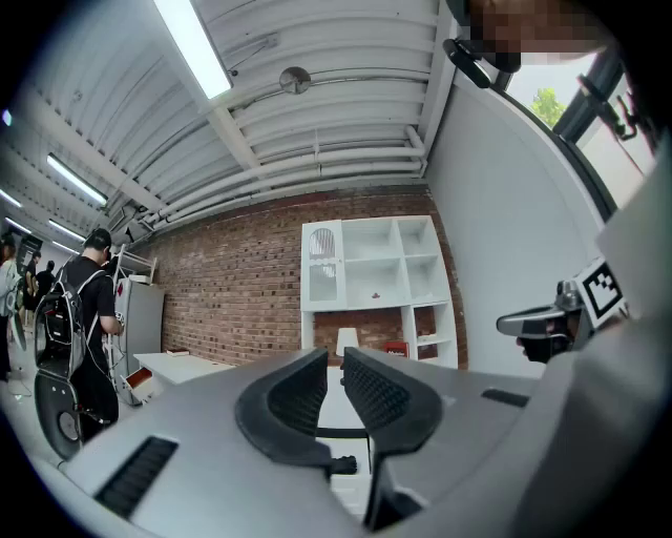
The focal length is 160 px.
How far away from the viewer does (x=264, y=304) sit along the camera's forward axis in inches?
55.21

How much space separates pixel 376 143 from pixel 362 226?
113.1 cm

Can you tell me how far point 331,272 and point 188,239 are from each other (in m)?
2.314

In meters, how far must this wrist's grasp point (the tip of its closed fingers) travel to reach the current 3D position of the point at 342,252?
0.997

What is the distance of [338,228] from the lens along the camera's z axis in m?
1.154

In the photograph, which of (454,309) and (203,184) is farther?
(203,184)

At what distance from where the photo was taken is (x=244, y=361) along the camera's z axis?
1.254m

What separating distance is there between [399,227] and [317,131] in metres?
1.317

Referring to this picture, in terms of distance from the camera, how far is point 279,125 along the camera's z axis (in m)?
1.231

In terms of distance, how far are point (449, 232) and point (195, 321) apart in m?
2.908

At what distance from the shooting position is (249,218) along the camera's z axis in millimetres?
1749

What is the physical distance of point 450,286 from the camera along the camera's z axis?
4.130 feet

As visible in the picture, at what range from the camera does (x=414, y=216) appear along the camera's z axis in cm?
114.6

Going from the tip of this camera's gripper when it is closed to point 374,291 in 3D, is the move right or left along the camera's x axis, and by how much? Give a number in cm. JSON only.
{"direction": "right", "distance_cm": 30.9}

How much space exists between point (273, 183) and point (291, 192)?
0.282 metres

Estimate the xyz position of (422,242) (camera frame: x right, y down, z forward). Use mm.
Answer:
(758, -231, 1259)

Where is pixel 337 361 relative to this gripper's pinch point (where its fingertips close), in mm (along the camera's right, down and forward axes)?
(14, 705, 1072)

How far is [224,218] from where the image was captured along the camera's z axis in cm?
182.7

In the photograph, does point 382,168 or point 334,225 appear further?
point 382,168

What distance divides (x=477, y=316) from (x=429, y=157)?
173.2 cm

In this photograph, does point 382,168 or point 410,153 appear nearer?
point 410,153

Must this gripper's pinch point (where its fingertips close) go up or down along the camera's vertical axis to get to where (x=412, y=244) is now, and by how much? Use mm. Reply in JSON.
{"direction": "up", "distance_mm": 274}

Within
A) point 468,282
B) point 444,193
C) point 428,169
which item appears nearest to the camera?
point 468,282

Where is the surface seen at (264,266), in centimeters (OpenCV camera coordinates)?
(-71.2, -2.5, 151.7)

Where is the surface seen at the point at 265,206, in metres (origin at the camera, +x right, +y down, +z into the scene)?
(-0.851, -0.764, 1.773)

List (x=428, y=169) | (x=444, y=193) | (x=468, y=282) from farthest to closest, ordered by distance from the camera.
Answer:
(x=428, y=169)
(x=444, y=193)
(x=468, y=282)

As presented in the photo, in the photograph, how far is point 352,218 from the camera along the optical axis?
1.558 meters
